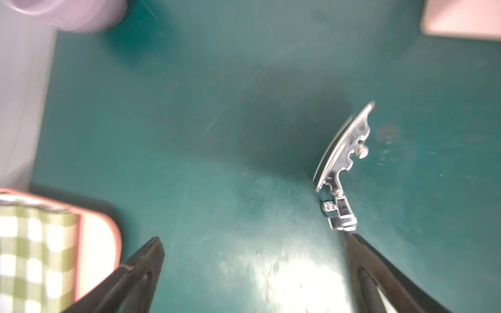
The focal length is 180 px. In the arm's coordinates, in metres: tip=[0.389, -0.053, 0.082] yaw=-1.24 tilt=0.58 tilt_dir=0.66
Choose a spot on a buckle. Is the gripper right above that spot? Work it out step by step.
Buckle: at (343, 151)
Going straight down, the gripper lands at: (265, 215)
Error right in the picture ≈ 0.071 m
Error up in the picture ≈ 0.055 m
Picture right, in the arm's axes = (cos(yaw), sin(yaw)) = (cos(-1.24), sin(-1.24)) = (0.325, -0.946)
Picture up, in the arm's axes = (-sin(yaw), cos(yaw)) = (0.946, 0.325)
Move = error right × picture right + error up × picture up = 0.071 × (0.325, -0.946) + 0.055 × (0.946, 0.325) = (0.075, -0.049) m
New position = tip + move = (0.389, -0.053) + (0.075, -0.049) = (0.464, -0.102) m
Distance to move = √(0.075² + (-0.049)²) = 0.090 m
Lined up (within 0.02 m)? 0.090 ≥ 0.02, so no
